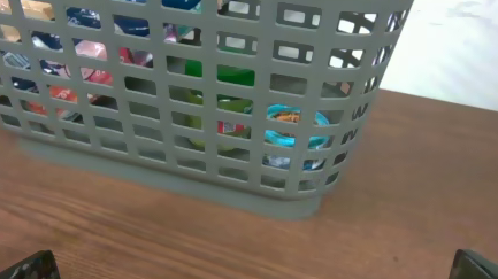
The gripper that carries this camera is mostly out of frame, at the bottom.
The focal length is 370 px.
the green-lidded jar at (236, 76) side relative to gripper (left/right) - left
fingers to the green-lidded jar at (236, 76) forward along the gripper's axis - 0.182 meters
